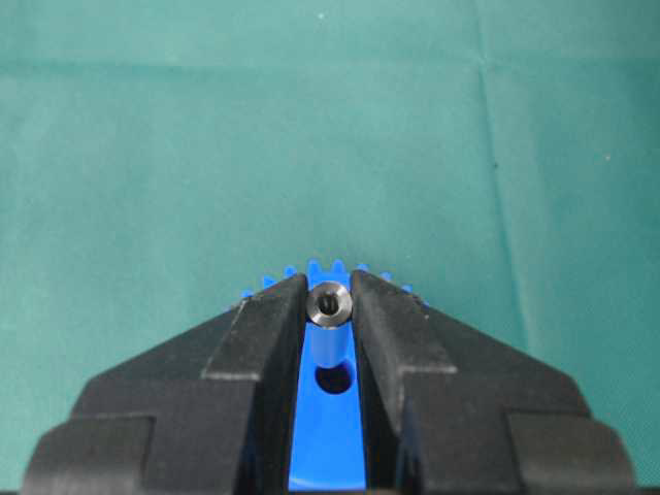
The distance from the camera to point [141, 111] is 28.5 centimeters.
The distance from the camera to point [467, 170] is 28.5 centimeters.
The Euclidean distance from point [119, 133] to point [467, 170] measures 14.8 centimeters.
